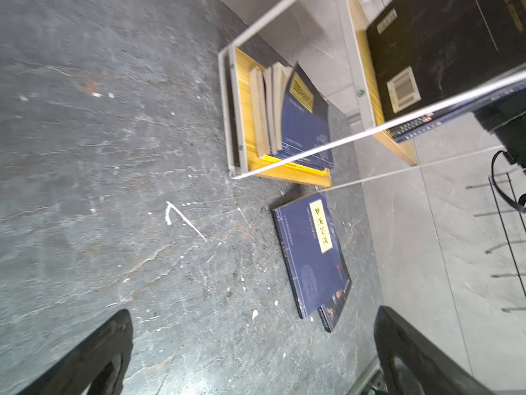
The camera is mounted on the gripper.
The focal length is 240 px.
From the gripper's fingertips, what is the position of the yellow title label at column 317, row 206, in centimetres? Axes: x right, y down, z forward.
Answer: [12.5, -1.2, 39.2]
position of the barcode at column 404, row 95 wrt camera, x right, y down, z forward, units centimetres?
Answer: [16.8, -9.4, 27.5]
